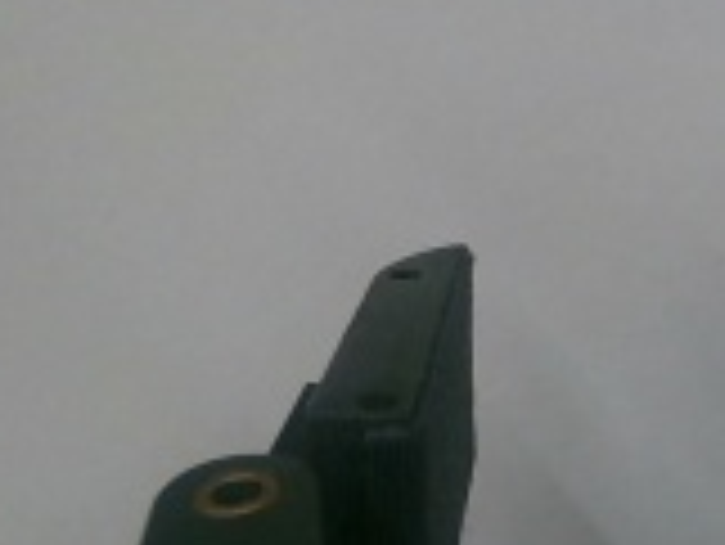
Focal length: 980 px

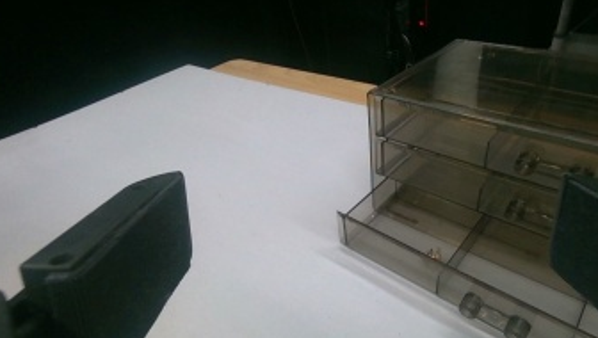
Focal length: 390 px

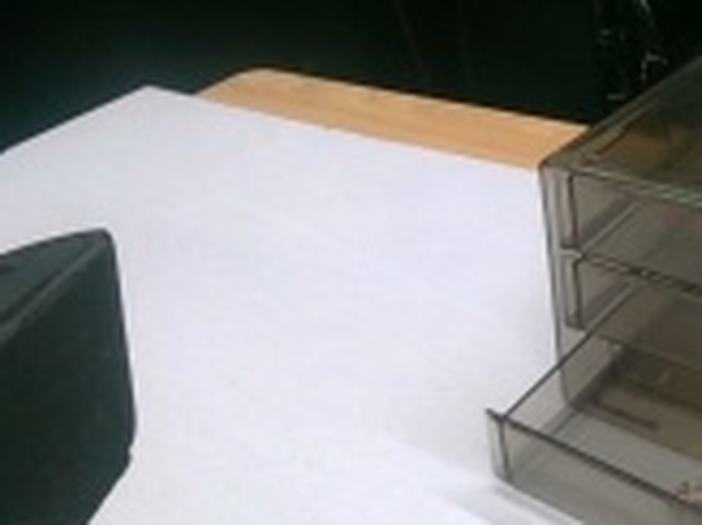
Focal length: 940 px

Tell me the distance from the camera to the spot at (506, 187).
0.509 m.
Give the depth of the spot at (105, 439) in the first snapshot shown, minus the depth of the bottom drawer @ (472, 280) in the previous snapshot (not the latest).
-0.049 m.
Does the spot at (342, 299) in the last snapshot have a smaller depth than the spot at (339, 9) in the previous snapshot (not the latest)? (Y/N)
Y.
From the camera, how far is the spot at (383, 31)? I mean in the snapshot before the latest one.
1.963 m.
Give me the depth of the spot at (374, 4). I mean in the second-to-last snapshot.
1.884 m.
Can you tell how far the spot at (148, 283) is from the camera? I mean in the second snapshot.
0.075 m.
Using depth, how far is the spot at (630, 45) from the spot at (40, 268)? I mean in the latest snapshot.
2.121 m.
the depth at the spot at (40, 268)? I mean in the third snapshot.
0.084 m.
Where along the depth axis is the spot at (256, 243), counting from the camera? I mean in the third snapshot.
0.507 m.
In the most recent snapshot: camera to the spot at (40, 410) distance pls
0.079 m.
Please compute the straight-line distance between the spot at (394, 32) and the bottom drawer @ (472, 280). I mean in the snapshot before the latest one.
1.998 m.
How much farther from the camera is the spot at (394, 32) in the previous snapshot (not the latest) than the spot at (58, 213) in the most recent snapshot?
1.419 m.
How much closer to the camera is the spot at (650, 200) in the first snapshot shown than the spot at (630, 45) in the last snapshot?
1.873 m.
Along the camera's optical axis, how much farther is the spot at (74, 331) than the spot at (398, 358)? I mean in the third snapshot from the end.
0.088 m.
